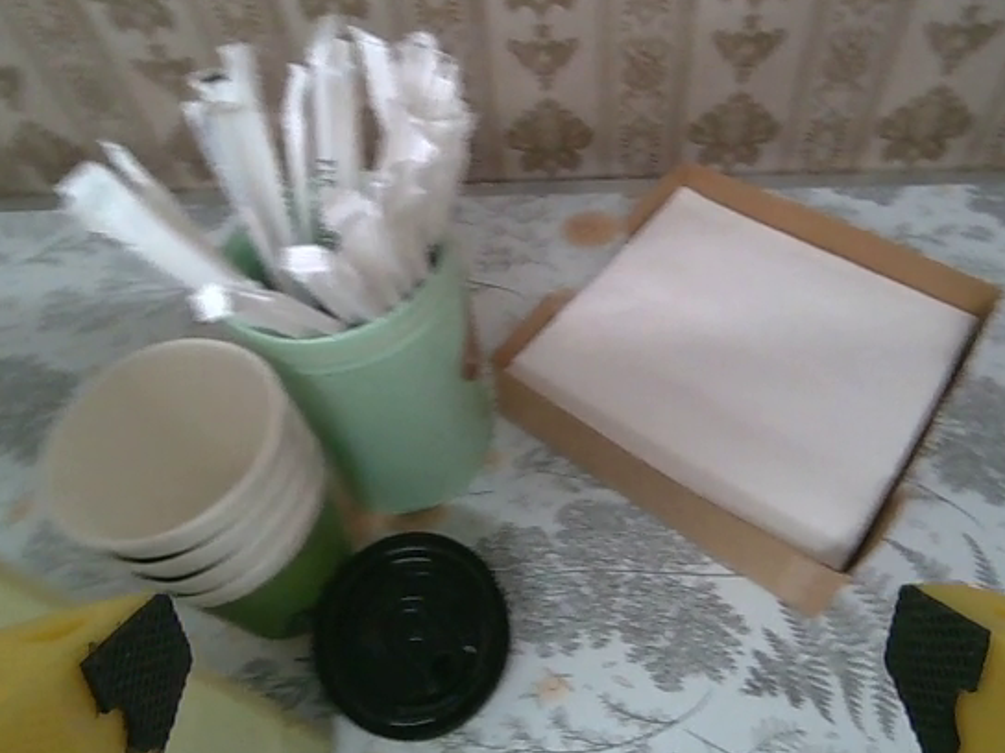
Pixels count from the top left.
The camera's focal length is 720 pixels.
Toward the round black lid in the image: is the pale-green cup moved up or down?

Down.

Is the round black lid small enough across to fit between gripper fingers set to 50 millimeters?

No.

